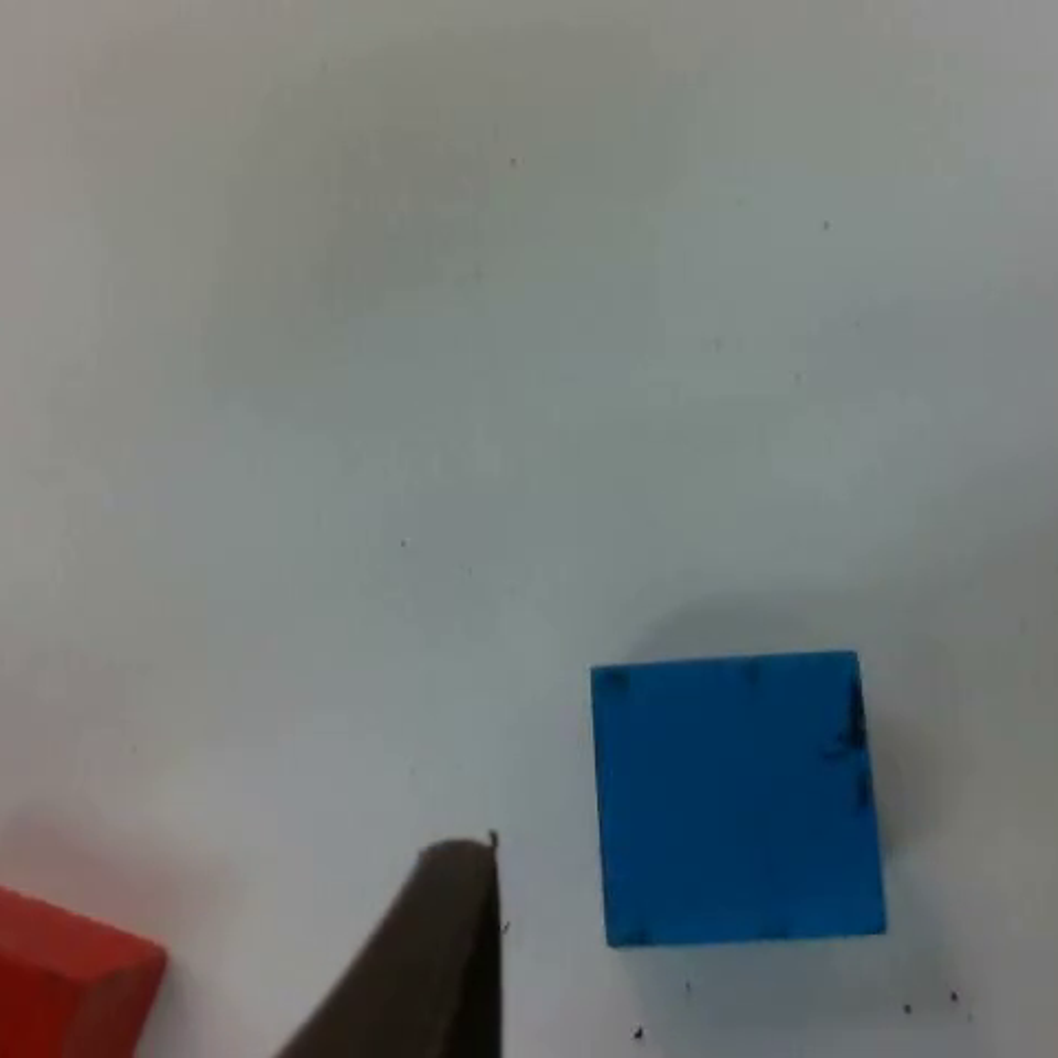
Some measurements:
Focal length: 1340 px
### will need to grip the blue cube near (739,821), how wide is it
[millimeters]
46 millimetres

### Tell me how far into the scene the blue cube near (739,821) sits, measured from the camera. [millimeters]
230 millimetres

